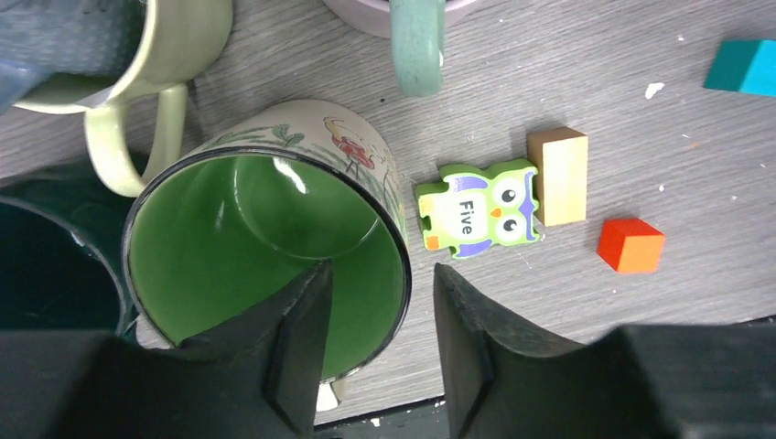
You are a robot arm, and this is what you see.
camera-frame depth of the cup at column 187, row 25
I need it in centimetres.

About 14.9 centimeters from the camera.

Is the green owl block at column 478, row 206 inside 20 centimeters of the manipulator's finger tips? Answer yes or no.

yes

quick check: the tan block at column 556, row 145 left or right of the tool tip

right

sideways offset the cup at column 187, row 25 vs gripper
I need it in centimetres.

7.4 centimeters left, more or less.

